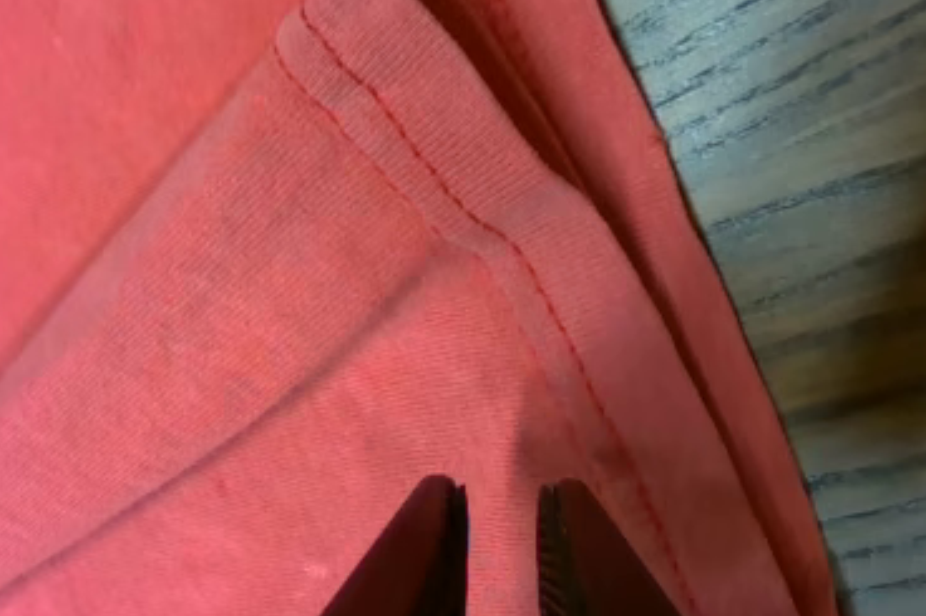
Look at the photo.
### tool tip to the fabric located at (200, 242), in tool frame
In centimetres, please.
left: 4.4, then up: 1.9, then forward: 3.5

